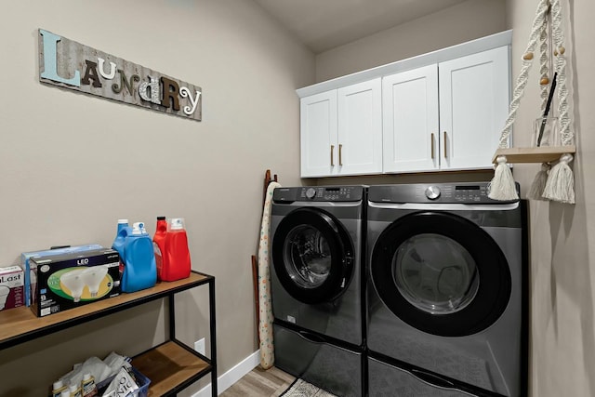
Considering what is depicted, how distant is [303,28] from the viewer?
239 centimetres

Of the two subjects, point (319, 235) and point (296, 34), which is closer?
point (319, 235)

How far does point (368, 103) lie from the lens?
2135mm

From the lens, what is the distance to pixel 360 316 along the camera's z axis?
1626mm

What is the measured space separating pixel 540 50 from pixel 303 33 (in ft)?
6.81

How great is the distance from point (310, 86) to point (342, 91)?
32 cm

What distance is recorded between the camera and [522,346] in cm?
123

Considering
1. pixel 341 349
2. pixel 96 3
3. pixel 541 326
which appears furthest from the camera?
pixel 341 349

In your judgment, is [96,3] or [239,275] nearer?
[96,3]

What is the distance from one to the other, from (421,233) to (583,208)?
79 cm

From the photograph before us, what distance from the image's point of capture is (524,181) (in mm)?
1286

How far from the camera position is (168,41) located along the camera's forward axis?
1505mm

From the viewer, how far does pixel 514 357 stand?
122 cm

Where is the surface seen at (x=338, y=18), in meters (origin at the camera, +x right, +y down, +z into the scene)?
(0.35, -1.53, 2.24)

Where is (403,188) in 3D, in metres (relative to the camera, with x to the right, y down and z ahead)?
(0.60, -0.06, 1.51)

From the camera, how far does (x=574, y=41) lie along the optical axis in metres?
0.70

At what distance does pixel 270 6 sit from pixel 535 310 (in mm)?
2562

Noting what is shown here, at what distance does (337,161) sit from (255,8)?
137cm

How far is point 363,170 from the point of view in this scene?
219 centimetres

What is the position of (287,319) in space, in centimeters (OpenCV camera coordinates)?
(-7, 89, 195)

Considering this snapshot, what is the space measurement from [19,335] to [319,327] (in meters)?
1.48

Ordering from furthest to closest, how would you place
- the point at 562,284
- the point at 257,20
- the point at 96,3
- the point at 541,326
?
the point at 257,20 > the point at 96,3 > the point at 541,326 > the point at 562,284
